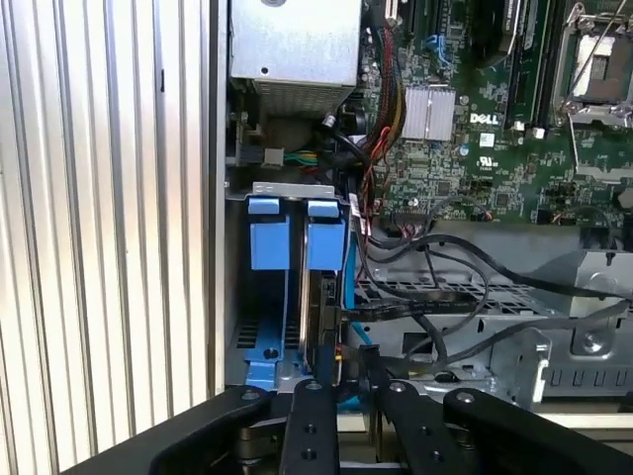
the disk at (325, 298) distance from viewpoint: 0.229 meters
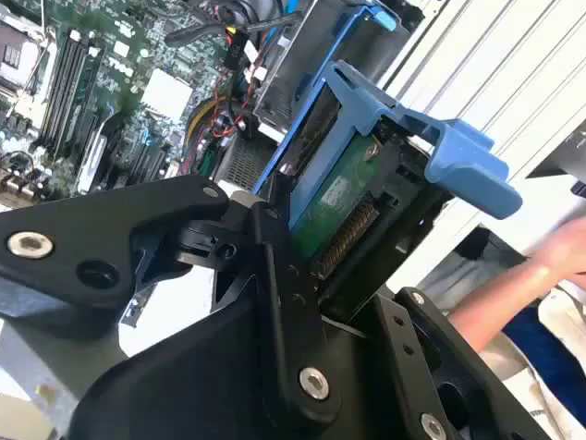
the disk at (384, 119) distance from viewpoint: 0.105 meters
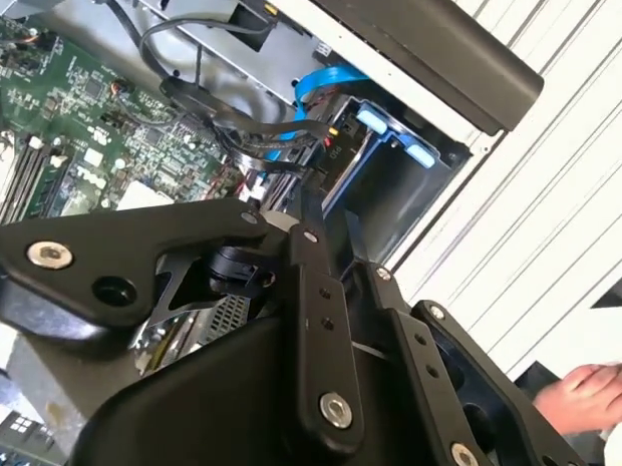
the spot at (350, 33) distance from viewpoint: 0.178 meters
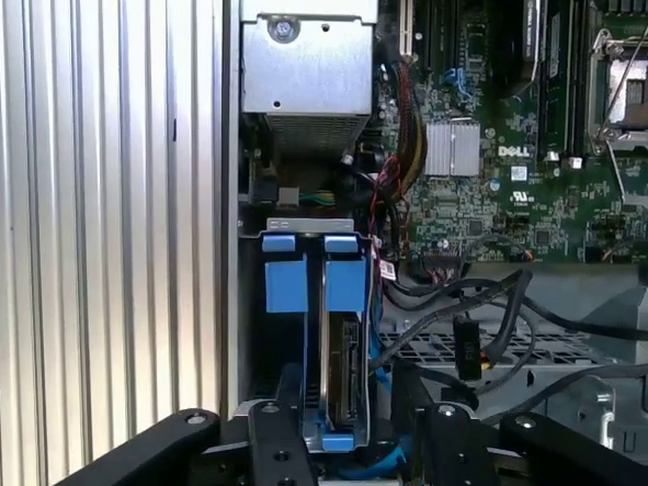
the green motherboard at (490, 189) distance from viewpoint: 0.360 meters
